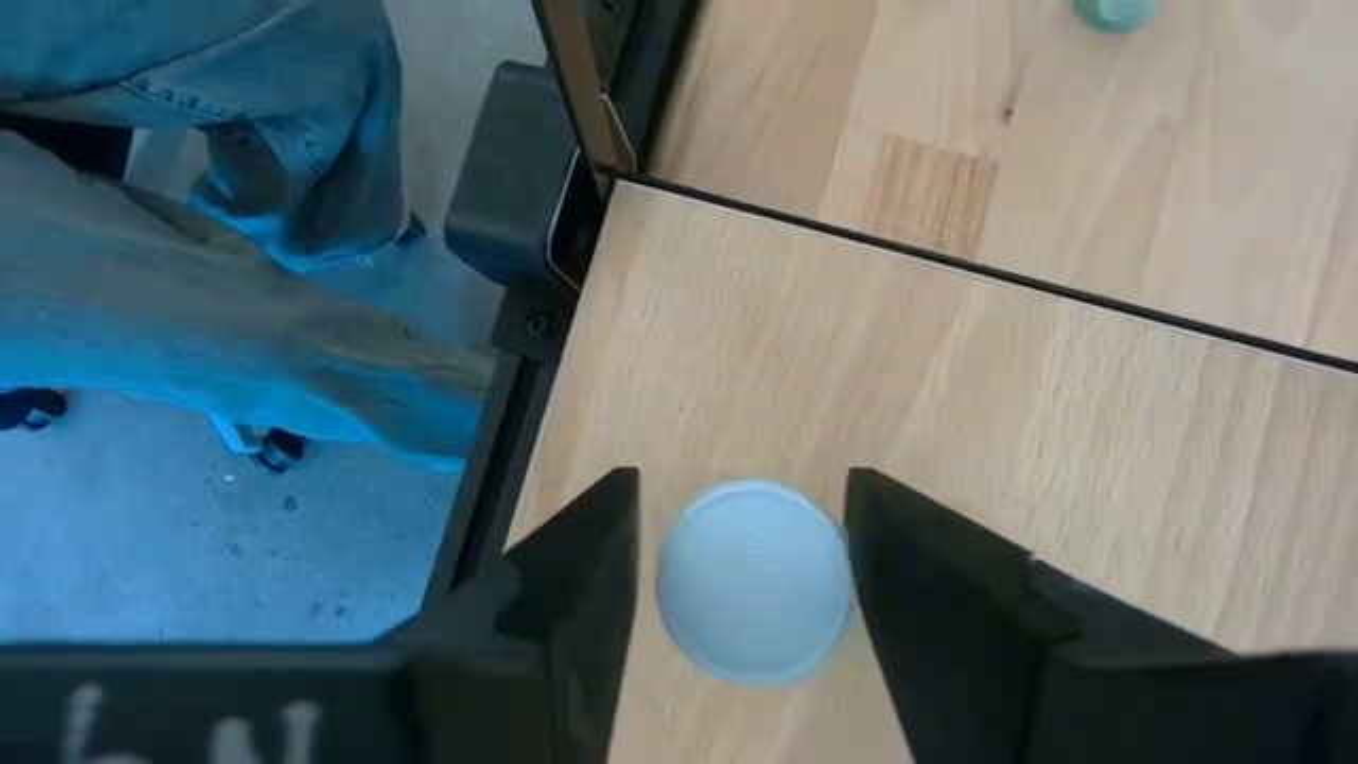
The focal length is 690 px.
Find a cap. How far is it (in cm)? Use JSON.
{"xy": [834, 574], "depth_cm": 8.9}
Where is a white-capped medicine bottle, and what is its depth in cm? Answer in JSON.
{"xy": [747, 578], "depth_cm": 8.9}
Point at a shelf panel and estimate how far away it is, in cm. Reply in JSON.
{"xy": [1061, 489], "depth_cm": 15.0}
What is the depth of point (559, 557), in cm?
7.5
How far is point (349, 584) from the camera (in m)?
1.005
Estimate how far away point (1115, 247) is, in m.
0.198
